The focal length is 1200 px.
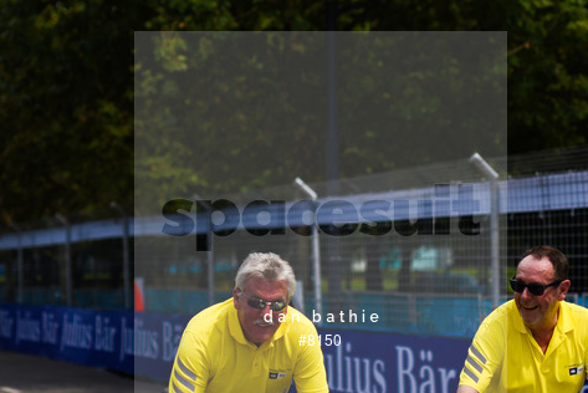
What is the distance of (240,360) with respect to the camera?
4.90 m

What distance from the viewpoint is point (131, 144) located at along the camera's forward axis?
26563mm

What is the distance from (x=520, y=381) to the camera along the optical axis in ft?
16.7

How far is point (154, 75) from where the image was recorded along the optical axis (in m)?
21.2

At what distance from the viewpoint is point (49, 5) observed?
21.8 m

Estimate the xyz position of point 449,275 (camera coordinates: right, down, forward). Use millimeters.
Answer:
(1755, 891, 13537)

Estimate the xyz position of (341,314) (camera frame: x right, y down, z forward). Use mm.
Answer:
(620, 1542, 15754)

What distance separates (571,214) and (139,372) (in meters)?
11.2

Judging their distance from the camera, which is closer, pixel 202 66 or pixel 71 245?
pixel 202 66

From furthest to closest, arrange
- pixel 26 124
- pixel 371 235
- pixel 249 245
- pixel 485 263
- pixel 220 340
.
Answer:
pixel 26 124 > pixel 249 245 > pixel 371 235 > pixel 485 263 > pixel 220 340

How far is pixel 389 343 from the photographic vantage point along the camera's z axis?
14.1 m

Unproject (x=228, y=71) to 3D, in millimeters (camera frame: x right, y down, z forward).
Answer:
(-1197, -2272, 21966)

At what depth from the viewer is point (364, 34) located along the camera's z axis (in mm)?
22470

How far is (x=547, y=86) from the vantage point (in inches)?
982

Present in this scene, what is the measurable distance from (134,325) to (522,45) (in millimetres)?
8739

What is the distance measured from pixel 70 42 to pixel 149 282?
457cm

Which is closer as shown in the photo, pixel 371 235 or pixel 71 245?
pixel 371 235

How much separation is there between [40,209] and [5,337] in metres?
11.7

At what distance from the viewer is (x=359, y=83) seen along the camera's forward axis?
23.8m

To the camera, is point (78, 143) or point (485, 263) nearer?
point (485, 263)

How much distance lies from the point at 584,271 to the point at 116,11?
12.6 metres

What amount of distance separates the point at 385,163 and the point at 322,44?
13.6 ft

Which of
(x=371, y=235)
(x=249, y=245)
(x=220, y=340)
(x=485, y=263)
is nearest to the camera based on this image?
(x=220, y=340)
